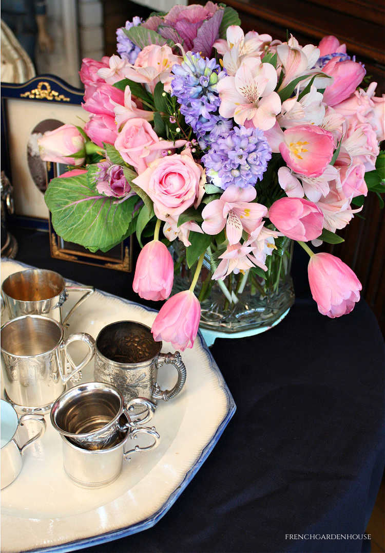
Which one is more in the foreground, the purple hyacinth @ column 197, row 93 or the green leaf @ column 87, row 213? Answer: Pretty sure it's the purple hyacinth.
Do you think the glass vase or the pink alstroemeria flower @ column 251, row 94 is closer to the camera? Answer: Looks like the pink alstroemeria flower.
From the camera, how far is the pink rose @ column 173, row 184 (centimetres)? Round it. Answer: Approximately 87cm.
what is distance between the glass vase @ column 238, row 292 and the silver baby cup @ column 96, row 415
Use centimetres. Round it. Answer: 30cm or so.
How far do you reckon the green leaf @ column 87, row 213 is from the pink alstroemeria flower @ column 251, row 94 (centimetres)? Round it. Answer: Approximately 28cm.
